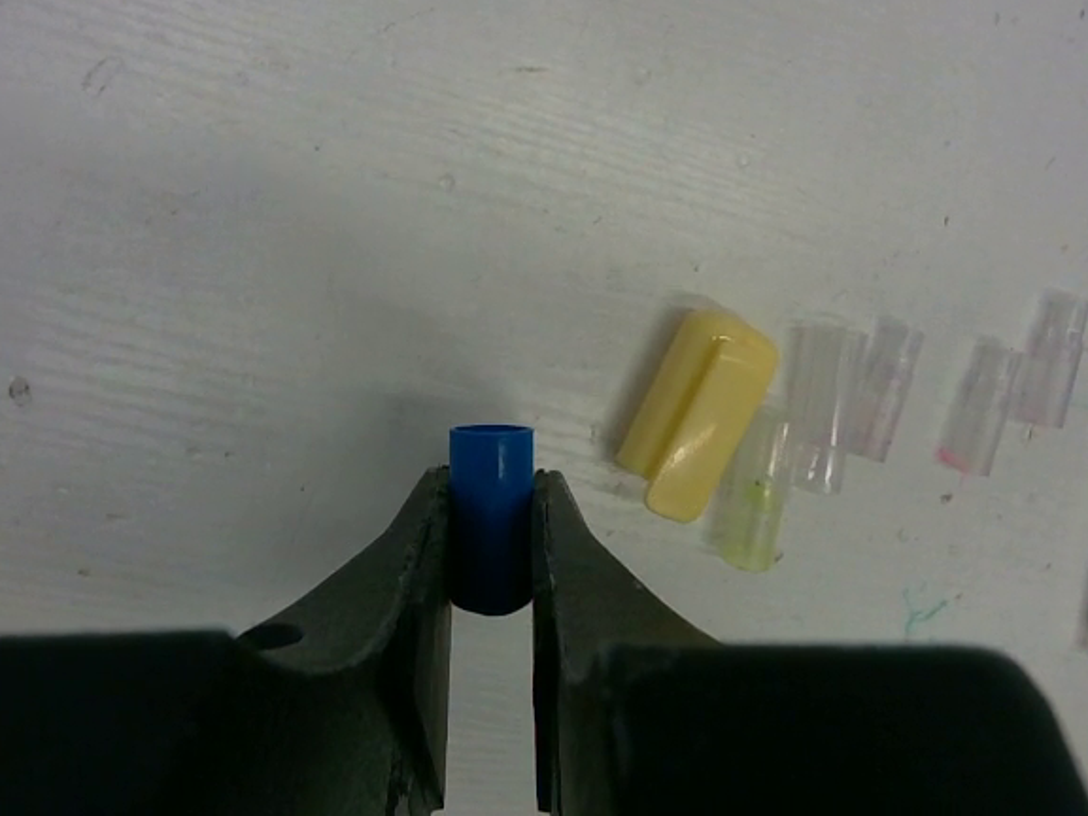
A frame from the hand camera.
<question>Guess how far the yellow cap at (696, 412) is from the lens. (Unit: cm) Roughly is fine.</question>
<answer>Approximately 16 cm.</answer>
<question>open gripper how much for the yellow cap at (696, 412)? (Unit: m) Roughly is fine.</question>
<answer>Approximately 0.02 m.</answer>
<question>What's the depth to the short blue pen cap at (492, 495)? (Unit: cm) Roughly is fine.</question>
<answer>Approximately 13 cm.</answer>
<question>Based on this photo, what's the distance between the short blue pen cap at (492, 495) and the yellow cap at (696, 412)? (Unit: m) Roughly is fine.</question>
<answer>Approximately 0.05 m.</answer>
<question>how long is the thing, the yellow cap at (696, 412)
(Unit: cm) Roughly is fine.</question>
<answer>Approximately 5 cm.</answer>
